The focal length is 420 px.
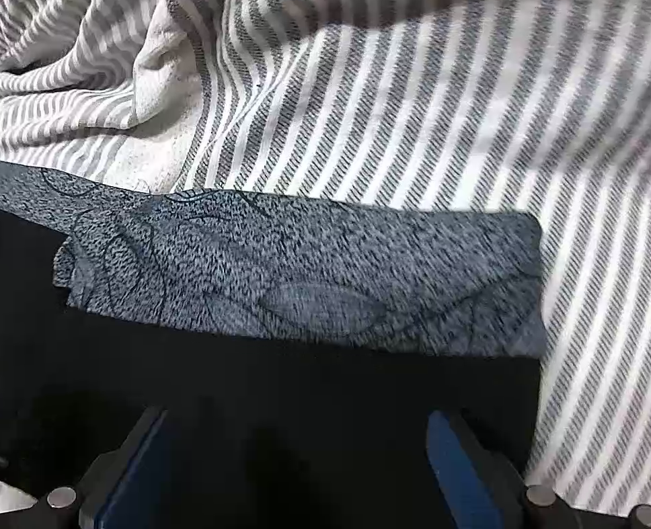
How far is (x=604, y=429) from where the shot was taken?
14.0 centimetres

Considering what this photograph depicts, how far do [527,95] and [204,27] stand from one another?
0.18m

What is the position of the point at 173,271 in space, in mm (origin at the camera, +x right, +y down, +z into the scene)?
(-62, 2, 164)

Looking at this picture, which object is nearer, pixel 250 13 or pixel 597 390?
pixel 597 390

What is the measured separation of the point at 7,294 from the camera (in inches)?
9.04

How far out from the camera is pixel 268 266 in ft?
0.49

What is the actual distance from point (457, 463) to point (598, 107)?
15.8 centimetres

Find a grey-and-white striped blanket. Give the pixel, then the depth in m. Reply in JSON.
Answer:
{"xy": [445, 16], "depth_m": 0.158}

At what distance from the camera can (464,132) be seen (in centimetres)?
18.8

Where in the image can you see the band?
(311,278)

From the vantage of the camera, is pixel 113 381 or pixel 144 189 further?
pixel 144 189

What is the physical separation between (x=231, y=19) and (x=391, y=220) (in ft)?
0.49

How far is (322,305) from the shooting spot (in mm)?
139

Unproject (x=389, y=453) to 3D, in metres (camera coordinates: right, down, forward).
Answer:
(0.022, 0.063, 0.128)

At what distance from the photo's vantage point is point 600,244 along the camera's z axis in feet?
0.55

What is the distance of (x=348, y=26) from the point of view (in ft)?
0.61

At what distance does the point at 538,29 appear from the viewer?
140mm

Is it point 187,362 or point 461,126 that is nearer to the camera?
point 187,362
